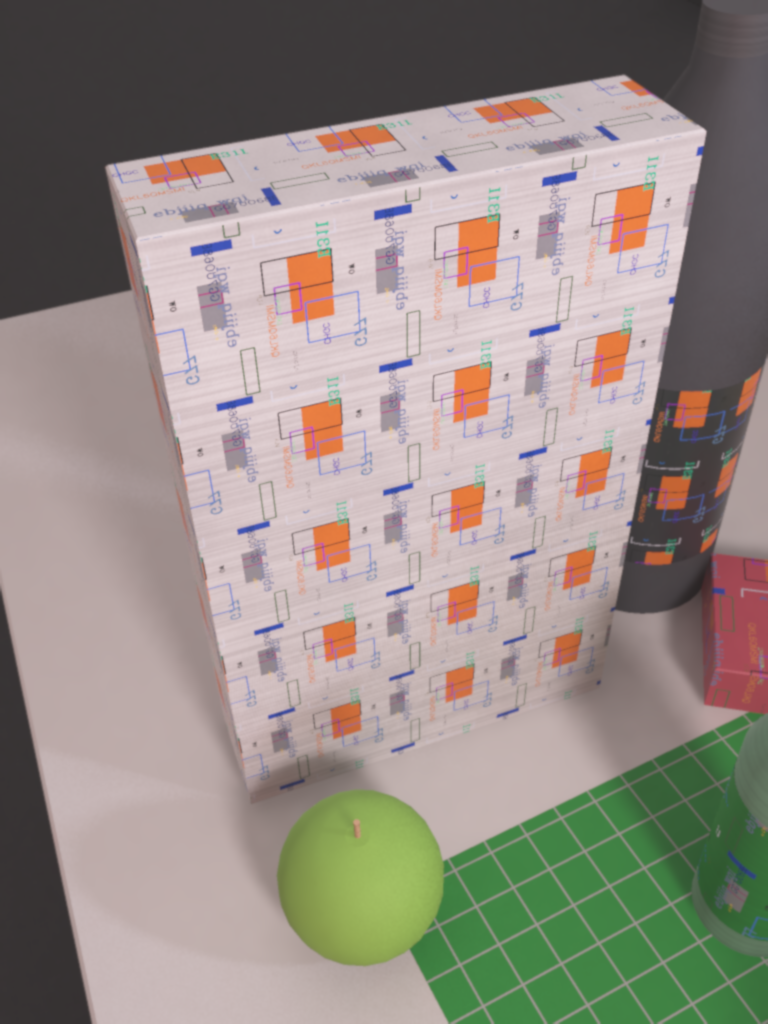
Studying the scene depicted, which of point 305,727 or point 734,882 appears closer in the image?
point 734,882

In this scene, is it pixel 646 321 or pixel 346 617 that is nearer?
pixel 646 321

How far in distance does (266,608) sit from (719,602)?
0.26 m

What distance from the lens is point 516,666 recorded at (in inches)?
20.03

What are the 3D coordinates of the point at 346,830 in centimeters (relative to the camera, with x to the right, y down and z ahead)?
(-1.5, 12.9, 42.1)

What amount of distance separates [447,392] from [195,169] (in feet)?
0.38

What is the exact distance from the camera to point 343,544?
41.0cm

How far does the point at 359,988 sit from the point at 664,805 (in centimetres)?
16.8

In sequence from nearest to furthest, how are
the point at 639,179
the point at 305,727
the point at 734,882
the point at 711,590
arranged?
the point at 639,179 → the point at 734,882 → the point at 305,727 → the point at 711,590

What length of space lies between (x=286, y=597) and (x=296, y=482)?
59 mm

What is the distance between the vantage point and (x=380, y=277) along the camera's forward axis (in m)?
0.34

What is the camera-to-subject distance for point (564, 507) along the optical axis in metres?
0.44

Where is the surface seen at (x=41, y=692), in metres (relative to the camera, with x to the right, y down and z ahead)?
(-0.183, 0.097, 0.557)

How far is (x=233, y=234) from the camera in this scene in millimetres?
308

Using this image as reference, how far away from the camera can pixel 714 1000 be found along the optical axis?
43.2 cm

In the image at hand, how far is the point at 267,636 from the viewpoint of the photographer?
429 mm

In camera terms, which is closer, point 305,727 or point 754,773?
point 754,773

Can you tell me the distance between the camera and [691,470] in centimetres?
51.6

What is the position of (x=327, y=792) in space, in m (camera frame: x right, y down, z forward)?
(-0.028, 0.137, 0.508)

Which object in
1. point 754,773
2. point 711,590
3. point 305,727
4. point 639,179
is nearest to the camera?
point 639,179

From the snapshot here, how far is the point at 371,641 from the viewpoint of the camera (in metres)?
0.46

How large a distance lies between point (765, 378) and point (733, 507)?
14.6cm

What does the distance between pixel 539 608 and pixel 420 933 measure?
152 millimetres
